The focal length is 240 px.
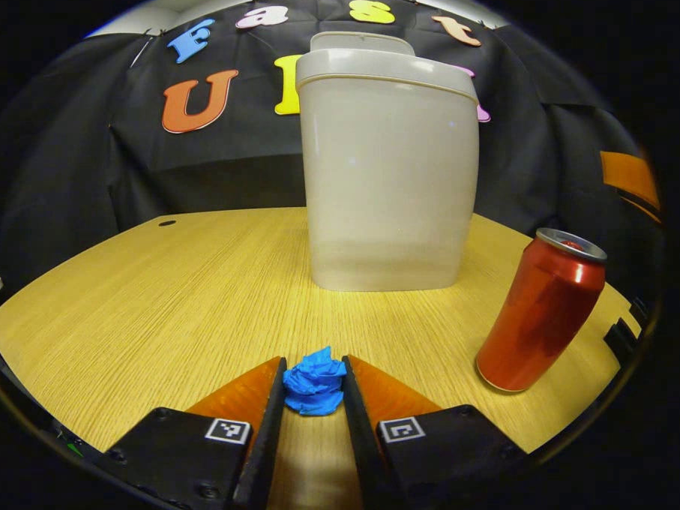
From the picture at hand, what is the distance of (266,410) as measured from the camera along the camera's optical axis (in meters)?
0.08

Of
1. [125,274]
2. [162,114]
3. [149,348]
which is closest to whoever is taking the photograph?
[149,348]

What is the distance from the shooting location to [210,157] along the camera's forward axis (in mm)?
592

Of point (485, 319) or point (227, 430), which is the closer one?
point (227, 430)

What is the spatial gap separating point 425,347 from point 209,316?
197mm

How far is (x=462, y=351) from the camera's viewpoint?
16.5 centimetres

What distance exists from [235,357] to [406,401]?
128mm

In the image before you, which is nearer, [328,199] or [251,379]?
[251,379]

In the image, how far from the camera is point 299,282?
273 mm

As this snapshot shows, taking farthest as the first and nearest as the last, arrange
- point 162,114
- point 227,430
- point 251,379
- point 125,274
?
point 162,114
point 125,274
point 251,379
point 227,430

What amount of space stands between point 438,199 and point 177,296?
11.91 inches

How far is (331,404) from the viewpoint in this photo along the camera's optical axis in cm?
11.5

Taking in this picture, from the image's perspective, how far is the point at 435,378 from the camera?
14.1cm

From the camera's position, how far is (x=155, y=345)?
0.477 feet

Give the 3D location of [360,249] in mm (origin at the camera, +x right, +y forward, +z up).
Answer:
(20, 236, 6)

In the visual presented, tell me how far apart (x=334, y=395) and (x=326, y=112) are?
244 mm

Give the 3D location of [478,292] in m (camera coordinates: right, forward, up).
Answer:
(0.167, 0.250, -0.049)

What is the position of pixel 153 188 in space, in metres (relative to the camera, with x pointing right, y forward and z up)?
(-0.624, 0.603, 0.269)

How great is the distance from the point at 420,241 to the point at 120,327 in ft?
1.07

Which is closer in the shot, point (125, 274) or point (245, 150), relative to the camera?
point (125, 274)

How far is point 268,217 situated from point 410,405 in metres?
0.55

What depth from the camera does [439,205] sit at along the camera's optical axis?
0.22 meters

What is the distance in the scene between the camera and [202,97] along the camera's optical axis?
517mm
